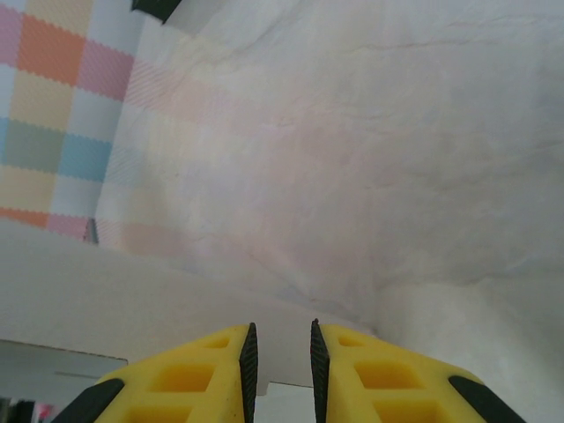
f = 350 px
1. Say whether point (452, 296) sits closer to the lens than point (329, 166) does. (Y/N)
Y
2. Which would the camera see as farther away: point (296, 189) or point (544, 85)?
Point (296, 189)
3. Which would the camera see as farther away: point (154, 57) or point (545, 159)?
Point (154, 57)
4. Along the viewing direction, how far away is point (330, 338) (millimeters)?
About 78 millimeters
